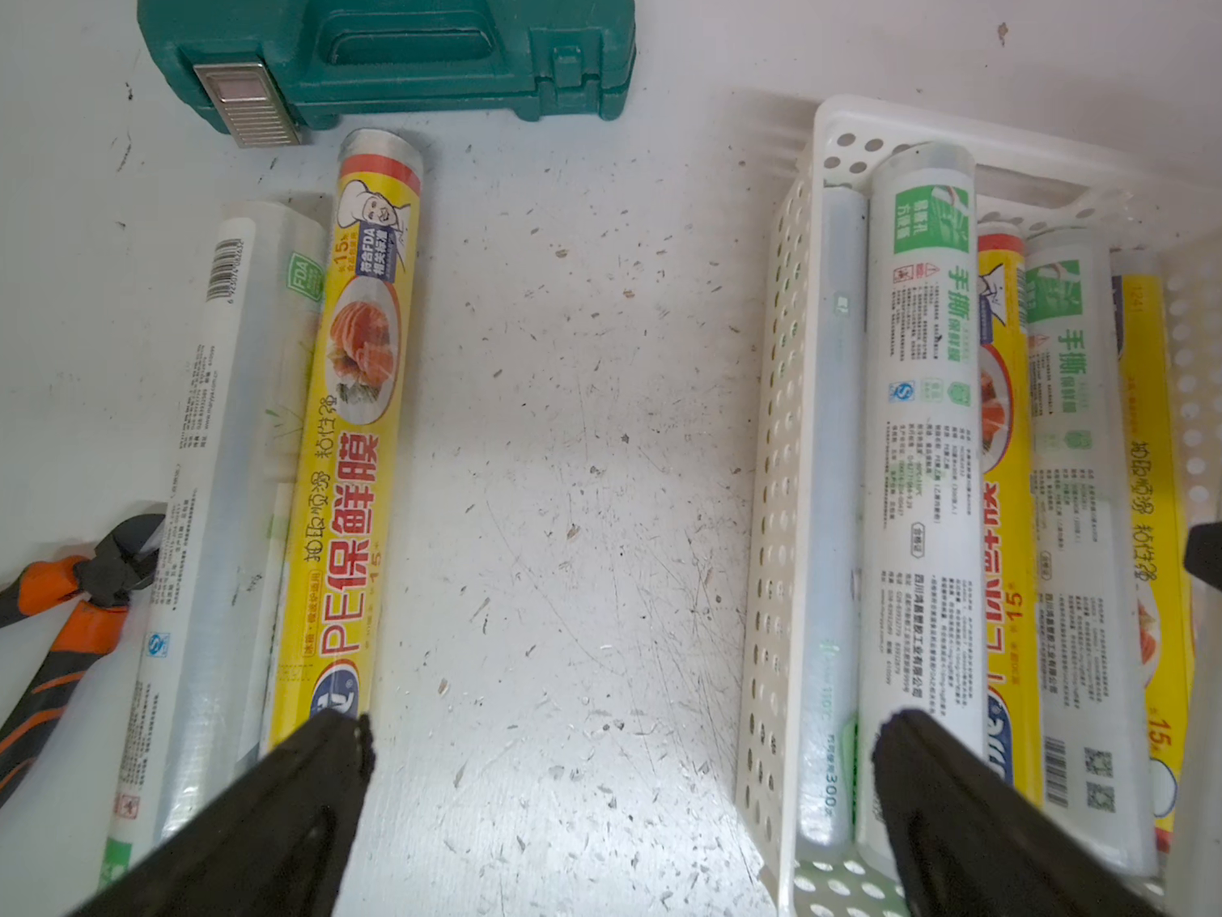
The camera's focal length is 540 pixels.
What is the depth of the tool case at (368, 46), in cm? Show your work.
Real span: about 23.3 cm
Edges: (147, 46), (634, 46)
Apparent span = 634 - 147 = 487 px
Distance from the camera = focal length * real span / apparent span = 540 * 23.3 / 487 = 25.8 cm
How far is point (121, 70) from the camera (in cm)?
30.7
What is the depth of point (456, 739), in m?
0.262
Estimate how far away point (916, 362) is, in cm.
24.3
